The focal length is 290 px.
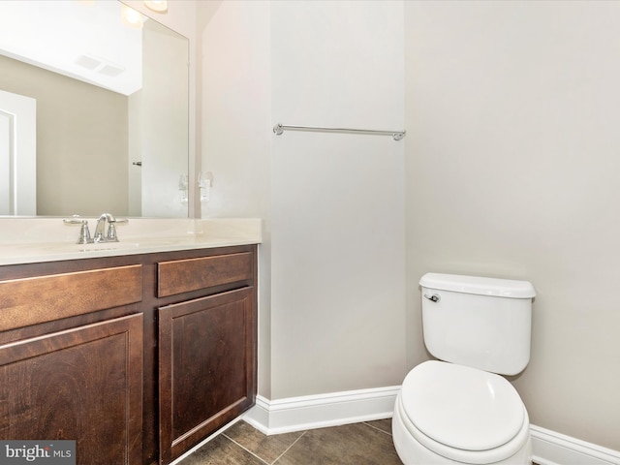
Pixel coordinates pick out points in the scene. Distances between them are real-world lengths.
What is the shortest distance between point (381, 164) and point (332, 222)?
40 cm

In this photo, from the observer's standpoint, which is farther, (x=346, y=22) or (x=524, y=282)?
(x=346, y=22)

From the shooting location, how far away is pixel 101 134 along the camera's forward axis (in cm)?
143

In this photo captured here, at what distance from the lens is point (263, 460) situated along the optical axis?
3.92 feet

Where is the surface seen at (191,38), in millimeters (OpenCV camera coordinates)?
(-746, -1221, 1800)

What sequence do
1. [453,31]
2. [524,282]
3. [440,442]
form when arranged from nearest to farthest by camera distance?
[440,442] < [524,282] < [453,31]

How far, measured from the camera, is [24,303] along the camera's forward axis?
75cm

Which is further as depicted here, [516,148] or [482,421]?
[516,148]

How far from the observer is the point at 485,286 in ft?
3.82

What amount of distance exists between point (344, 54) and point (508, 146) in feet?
2.91

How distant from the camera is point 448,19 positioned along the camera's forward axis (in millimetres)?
1409

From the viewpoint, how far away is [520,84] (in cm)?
123

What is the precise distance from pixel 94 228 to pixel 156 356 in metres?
0.76

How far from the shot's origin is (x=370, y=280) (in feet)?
4.86

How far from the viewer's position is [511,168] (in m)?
1.26

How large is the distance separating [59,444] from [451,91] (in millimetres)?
2010

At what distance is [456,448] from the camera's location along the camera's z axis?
0.75 meters

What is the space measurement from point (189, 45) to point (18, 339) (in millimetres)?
1786

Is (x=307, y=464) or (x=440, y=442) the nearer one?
(x=440, y=442)

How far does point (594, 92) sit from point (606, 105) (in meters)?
0.07

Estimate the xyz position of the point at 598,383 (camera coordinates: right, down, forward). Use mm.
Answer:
(1102, 576, 1095)

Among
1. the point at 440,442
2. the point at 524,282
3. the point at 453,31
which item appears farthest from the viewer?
the point at 453,31

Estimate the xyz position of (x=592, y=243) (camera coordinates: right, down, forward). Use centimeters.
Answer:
(109, 4, 110)
